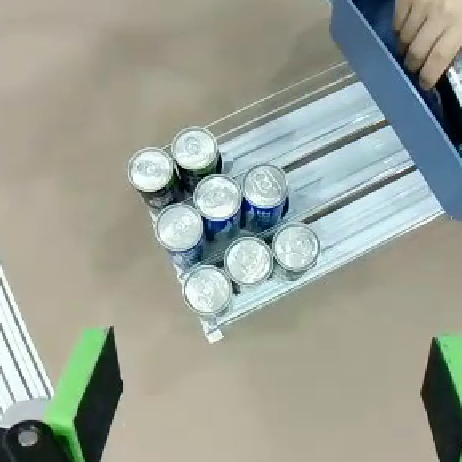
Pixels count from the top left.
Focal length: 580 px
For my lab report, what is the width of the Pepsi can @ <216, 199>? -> Approximately 47 mm.
